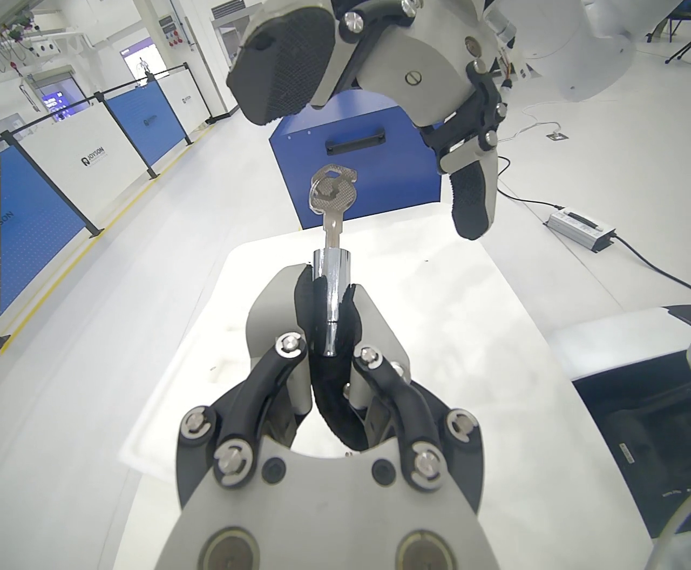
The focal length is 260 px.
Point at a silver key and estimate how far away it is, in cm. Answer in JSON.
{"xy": [332, 195], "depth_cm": 14.1}
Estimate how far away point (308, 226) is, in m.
0.78
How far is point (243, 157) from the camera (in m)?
3.32
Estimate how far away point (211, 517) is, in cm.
4.9
